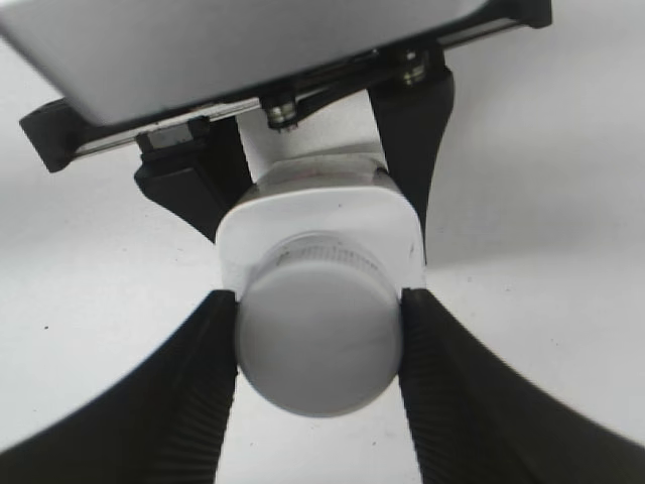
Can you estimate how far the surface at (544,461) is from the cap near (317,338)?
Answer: The distance is about 5.6 centimeters.
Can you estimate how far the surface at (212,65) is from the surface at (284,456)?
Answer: The distance is about 23.4 centimeters.
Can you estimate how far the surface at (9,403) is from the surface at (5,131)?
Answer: The distance is about 14.0 centimeters.
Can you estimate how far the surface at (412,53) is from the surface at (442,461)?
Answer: The distance is about 10.0 centimeters.
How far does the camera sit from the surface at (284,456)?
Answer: That's 25.4 centimeters.
